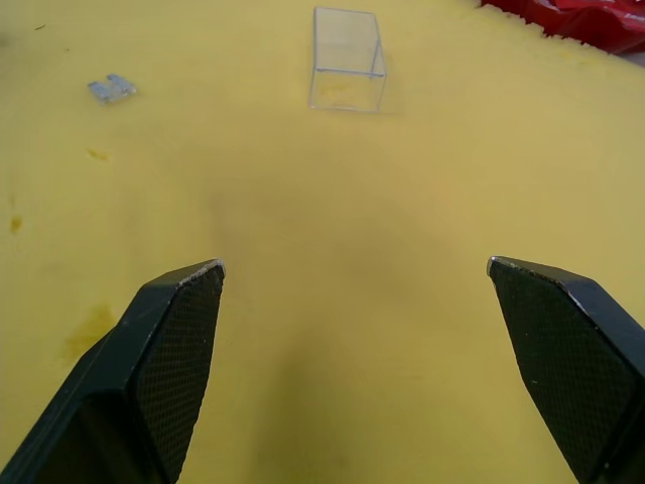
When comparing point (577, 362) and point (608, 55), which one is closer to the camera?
point (577, 362)

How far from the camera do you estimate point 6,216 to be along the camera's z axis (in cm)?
14.7

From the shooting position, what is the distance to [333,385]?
0.388 feet

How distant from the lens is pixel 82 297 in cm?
13.1

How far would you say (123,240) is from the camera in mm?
145

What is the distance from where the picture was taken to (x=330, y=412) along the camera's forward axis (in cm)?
11.4

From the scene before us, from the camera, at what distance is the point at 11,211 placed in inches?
5.85

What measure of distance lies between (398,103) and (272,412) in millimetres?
180

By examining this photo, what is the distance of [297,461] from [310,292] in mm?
51

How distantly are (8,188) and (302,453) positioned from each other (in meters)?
0.151

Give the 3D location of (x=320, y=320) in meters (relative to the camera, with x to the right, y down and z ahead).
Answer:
(-0.001, 0.027, 0.129)

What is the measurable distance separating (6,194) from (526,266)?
0.604ft

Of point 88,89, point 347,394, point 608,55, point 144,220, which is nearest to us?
point 347,394

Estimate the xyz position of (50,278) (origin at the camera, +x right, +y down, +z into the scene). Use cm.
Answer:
(-9.4, 1.4, 13.4)

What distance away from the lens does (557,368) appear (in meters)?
0.073

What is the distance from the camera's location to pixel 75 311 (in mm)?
128

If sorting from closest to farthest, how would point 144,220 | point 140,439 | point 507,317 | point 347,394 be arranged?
point 140,439
point 507,317
point 347,394
point 144,220

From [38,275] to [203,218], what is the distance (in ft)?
0.192

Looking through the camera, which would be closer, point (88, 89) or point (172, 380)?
point (172, 380)

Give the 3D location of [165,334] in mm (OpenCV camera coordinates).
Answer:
(-26, 16, 65)

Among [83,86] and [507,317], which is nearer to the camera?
[507,317]

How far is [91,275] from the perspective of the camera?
0.446 ft

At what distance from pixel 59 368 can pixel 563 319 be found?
13.4 cm
